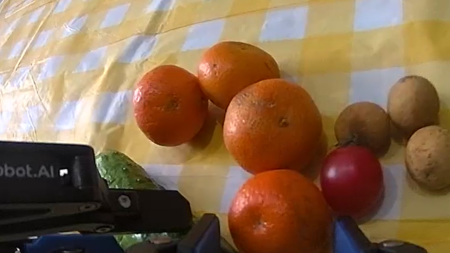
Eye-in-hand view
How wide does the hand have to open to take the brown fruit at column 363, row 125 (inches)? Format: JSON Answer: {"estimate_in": 1.0}
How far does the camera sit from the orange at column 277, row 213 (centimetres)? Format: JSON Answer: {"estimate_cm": 15.6}
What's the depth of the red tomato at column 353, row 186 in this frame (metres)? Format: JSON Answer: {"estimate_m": 0.169}
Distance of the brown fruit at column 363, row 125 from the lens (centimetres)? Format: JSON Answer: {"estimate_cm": 18.1}
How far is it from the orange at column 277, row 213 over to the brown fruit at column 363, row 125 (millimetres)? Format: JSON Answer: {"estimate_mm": 57}
